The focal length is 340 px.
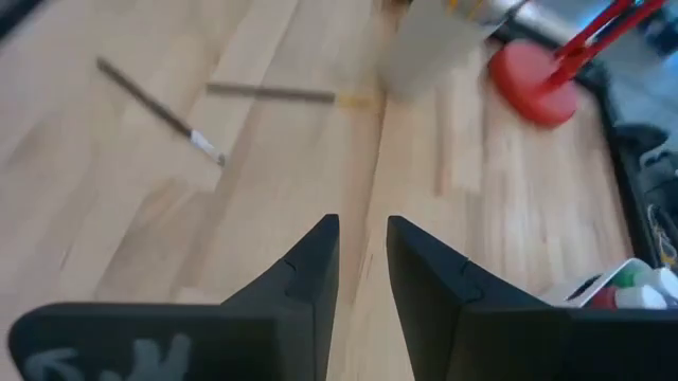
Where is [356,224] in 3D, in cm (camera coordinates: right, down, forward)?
(1.9, 3.0, 32.1)

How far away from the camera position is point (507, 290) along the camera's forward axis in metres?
0.063

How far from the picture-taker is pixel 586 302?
11.44 inches

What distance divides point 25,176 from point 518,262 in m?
0.449

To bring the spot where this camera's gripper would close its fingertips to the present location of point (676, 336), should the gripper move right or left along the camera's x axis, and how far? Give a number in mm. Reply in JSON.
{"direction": "right", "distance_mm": 24}

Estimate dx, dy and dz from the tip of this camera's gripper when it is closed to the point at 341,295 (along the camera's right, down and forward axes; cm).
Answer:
(-0.6, 6.8, 17.8)

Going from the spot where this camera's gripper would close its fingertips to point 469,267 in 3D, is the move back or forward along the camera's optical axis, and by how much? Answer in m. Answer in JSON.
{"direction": "back", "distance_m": 0.037}

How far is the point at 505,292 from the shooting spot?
0.062m

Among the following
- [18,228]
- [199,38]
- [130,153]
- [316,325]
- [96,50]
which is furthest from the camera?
[199,38]

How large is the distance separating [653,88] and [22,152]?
392.9 cm

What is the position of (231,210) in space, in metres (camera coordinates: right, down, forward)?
(-0.086, 0.015, 0.284)

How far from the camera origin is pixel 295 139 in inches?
13.23

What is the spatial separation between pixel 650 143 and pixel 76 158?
0.760 metres

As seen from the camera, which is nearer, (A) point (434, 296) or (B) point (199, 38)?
(A) point (434, 296)

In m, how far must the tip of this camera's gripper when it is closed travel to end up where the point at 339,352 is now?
0.191

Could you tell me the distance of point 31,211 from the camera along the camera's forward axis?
0.768 feet

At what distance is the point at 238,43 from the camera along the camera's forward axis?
361mm

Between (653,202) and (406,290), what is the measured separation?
64.4 centimetres

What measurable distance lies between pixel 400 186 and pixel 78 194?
278mm

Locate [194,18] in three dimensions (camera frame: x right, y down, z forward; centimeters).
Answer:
(-14.7, -18.1, 35.4)

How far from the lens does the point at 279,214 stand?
0.978 ft

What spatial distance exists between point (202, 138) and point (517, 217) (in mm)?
355

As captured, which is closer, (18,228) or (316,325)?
(316,325)

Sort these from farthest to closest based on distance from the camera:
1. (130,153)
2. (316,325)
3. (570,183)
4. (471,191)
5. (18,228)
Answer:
(570,183) → (471,191) → (130,153) → (18,228) → (316,325)

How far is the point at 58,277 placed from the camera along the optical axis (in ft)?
0.736

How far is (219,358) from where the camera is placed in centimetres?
3.4
